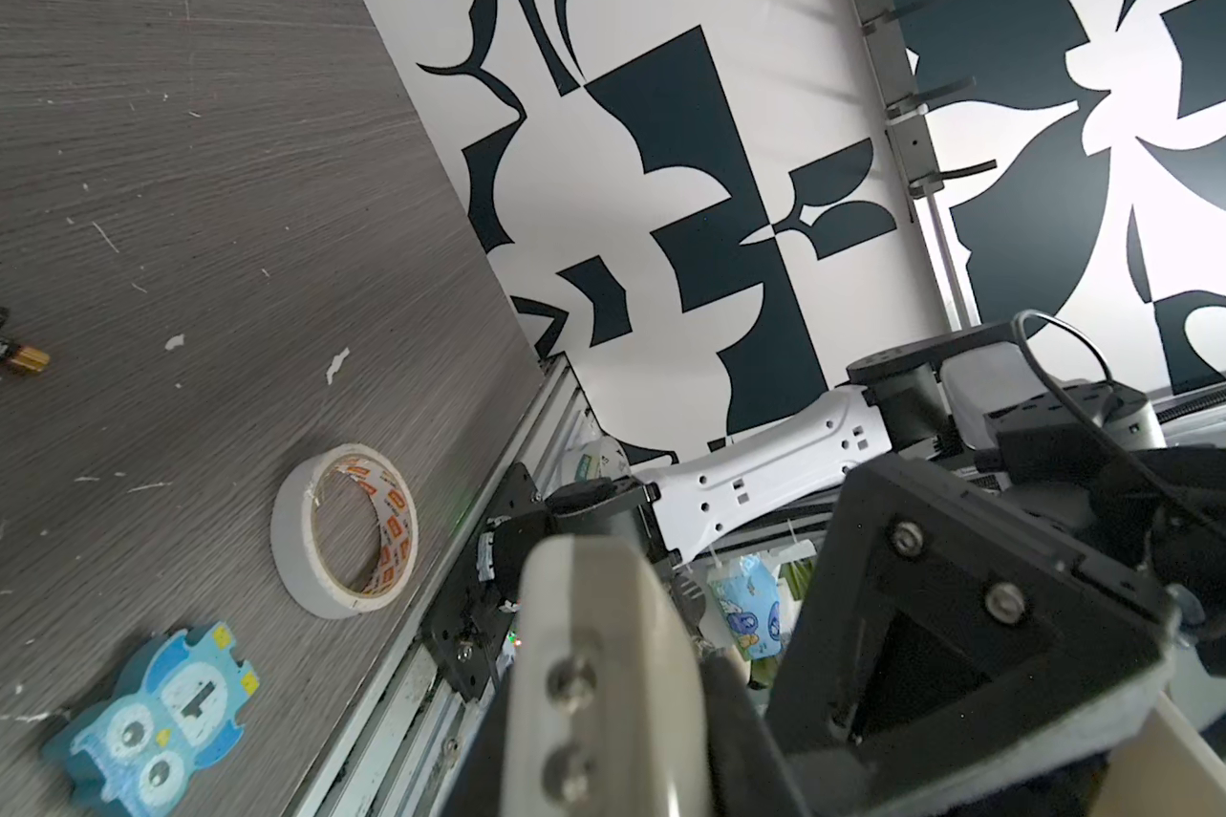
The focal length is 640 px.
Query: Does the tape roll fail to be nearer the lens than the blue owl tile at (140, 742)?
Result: Yes.
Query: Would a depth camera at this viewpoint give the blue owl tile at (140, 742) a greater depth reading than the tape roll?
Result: No.
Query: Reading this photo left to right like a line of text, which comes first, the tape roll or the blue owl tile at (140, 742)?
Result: The blue owl tile.
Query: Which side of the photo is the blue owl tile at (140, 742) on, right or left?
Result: Left.
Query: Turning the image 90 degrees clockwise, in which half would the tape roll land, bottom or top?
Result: Top.
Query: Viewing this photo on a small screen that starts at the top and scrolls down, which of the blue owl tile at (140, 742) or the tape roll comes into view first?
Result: The tape roll.
